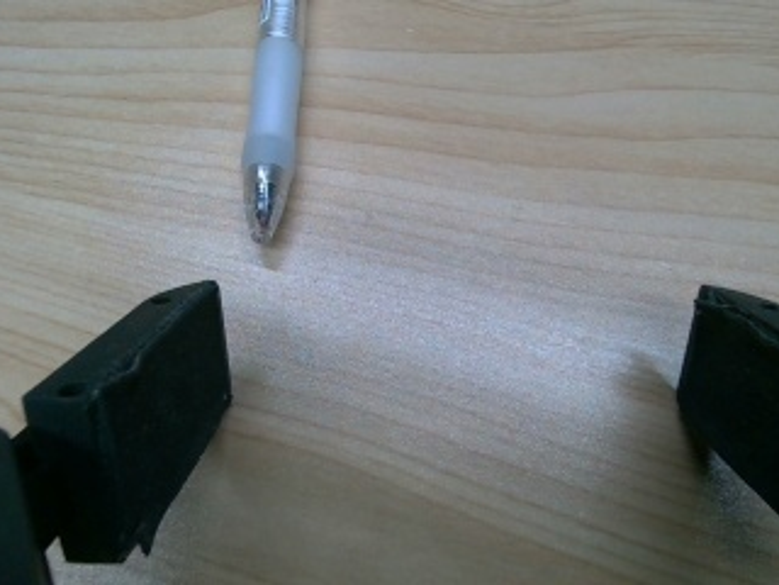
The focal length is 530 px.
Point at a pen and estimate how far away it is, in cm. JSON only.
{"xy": [271, 145], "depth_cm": 11.5}
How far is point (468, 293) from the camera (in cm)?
11.0
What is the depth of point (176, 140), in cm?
12.8
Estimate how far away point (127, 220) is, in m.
0.118
